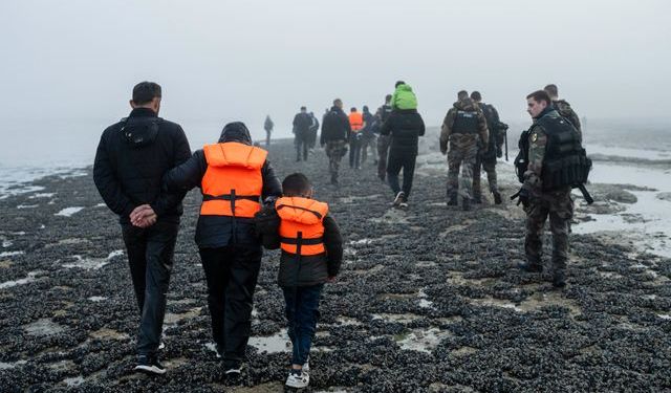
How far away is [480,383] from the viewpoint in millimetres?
5117

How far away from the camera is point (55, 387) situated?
5168 millimetres

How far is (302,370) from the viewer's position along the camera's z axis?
16.7 ft

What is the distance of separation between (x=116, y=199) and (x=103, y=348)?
6.26 ft

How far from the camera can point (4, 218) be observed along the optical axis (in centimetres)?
1566

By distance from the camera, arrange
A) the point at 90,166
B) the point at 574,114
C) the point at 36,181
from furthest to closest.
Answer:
the point at 90,166 → the point at 36,181 → the point at 574,114

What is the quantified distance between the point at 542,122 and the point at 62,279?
8.19 m

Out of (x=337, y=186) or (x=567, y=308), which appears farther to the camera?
(x=337, y=186)

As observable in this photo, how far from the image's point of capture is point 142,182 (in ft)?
17.6

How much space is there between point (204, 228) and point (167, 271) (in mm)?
688

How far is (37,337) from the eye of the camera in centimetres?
644

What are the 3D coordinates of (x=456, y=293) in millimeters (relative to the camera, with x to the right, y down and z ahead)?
(1806, 1454, 7996)

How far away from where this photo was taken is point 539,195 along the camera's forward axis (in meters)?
8.28

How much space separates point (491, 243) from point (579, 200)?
24.1 ft

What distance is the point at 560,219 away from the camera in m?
8.14

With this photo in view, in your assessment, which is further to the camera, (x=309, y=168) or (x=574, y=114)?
(x=309, y=168)

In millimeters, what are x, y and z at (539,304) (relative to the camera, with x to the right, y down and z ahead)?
(2845, 1507, 7480)

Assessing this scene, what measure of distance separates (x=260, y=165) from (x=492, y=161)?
423 inches

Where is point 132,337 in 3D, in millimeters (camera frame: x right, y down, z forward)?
(-2424, 1691, 6406)

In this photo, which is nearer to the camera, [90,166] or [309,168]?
[309,168]

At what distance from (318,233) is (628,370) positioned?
3441mm

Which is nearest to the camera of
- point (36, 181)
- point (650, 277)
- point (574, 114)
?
point (650, 277)

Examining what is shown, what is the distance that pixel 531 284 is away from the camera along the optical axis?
8.41 metres
